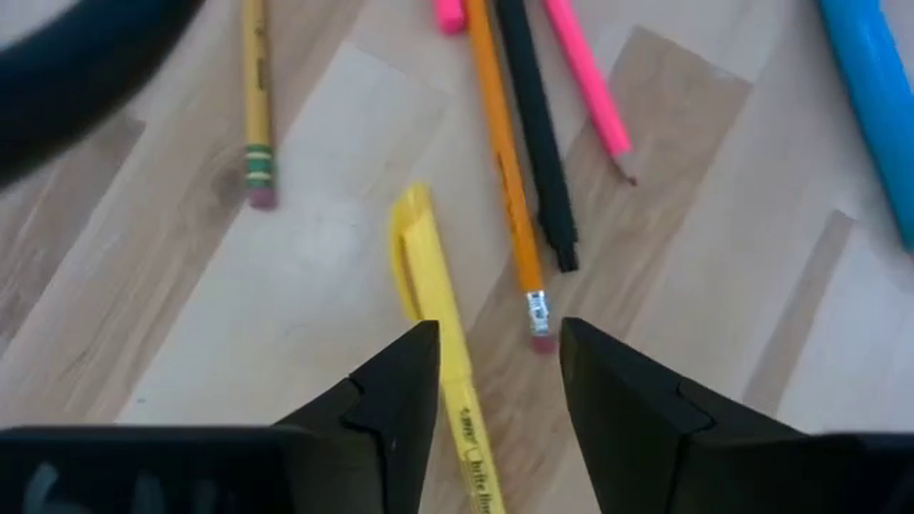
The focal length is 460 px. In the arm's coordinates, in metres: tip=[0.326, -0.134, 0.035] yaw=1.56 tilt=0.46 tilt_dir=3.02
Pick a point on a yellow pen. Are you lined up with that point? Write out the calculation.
Yellow pen: at (454, 349)
Going straight down, the gripper lands at: (483, 333)
Error right in the picture ≈ -0.010 m
Error up in the picture ≈ -0.004 m
Picture right, in the arm's axes = (cos(yaw), sin(yaw)) = (cos(1.56), sin(1.56)) = (0.011, 1.000)
Picture up, in the arm's axes = (-sin(yaw), cos(yaw)) = (-1.000, 0.011)
Move = error right × picture right + error up × picture up = -0.010 × (0.011, 1.000) + (-0.004) × (-1.000, 0.011) = (0.004, -0.010) m
Target = tip + move = (0.326, -0.134) + (0.004, -0.010) = (0.330, -0.144) m
Length of the move = √(0.004² + (-0.010)²) = 0.011 m
Lined up (within 0.02 m)? 0.011 < 0.02, so yes
